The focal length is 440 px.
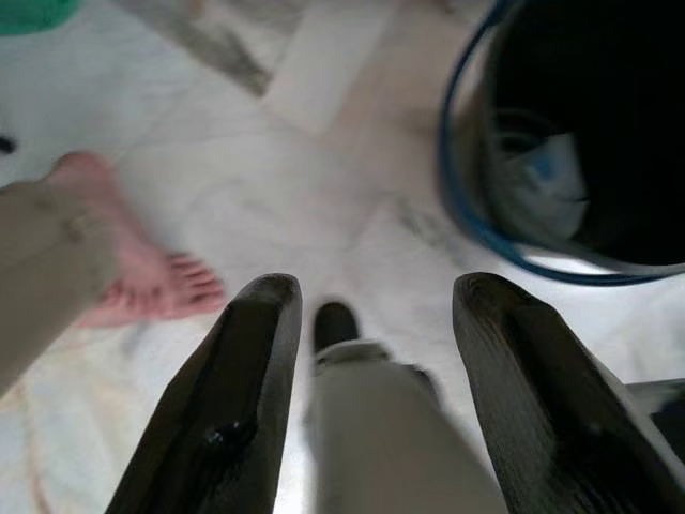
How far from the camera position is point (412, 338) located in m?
0.640

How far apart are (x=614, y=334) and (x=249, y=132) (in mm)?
626

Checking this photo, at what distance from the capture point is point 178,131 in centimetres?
64.1

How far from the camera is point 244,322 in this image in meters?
0.072

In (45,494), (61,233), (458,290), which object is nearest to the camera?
(458,290)

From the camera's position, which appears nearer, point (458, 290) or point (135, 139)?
point (458, 290)

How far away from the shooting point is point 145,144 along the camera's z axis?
0.639 metres

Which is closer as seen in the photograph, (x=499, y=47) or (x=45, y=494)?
(x=499, y=47)

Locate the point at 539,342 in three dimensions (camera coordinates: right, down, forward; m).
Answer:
(0.030, 0.013, 0.068)

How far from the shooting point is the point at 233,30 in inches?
25.58

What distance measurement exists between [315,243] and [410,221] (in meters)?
0.144

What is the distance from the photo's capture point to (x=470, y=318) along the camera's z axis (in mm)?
92

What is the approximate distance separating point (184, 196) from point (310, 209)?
7.23 inches

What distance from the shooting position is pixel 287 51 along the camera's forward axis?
65.2 cm

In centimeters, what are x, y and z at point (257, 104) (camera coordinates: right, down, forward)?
(-13.1, -22.5, 64.7)

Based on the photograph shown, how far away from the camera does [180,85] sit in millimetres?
645

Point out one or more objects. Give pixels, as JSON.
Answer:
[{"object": "bin", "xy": [578, 130]}]

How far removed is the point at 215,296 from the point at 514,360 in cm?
59.2
